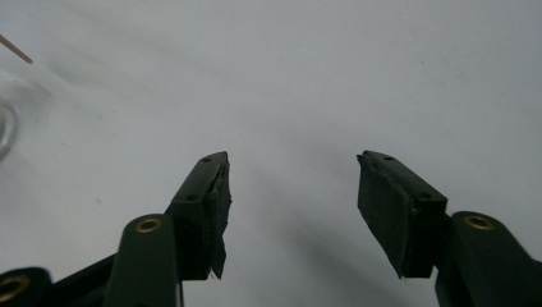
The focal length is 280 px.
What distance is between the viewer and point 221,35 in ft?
0.71

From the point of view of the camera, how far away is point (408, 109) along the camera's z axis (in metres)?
0.17

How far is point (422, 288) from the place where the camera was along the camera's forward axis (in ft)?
0.39

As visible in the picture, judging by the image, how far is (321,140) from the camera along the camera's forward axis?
0.531 feet

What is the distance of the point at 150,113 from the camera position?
7.25 inches

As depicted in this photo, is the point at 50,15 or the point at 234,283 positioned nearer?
the point at 234,283

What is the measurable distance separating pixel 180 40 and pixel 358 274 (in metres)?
0.20

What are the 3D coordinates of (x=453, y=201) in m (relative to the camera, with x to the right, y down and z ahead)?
(0.091, 0.024, 0.137)

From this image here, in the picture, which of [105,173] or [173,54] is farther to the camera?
[173,54]

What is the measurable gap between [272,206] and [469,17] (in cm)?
20.0

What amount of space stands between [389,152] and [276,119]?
0.07m

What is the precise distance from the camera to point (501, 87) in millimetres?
168

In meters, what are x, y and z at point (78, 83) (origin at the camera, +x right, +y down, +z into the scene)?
(-0.142, -0.052, 0.205)

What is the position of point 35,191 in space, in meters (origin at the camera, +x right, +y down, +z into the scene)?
(-0.139, 0.022, 0.163)

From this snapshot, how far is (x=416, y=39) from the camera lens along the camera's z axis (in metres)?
0.20

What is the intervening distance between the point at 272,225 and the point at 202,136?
71 millimetres

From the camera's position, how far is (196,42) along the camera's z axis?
0.21 m

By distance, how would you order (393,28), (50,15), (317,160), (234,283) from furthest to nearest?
(50,15)
(393,28)
(317,160)
(234,283)

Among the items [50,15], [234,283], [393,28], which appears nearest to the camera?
[234,283]

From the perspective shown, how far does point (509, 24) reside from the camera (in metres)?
0.19

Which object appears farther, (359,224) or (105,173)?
(105,173)

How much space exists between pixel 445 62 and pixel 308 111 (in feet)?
0.32

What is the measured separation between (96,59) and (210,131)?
0.12 m
